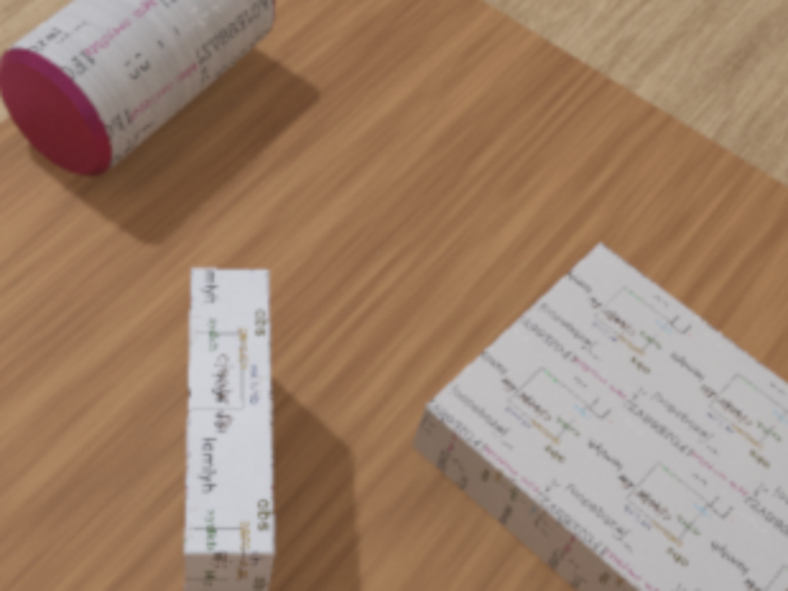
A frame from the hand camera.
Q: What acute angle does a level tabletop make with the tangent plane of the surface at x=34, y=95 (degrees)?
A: 90
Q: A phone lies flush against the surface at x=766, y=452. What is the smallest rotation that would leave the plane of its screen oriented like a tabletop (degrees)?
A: 0
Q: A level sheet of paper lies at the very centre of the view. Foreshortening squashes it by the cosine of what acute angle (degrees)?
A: 35
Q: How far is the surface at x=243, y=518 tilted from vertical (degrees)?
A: 90
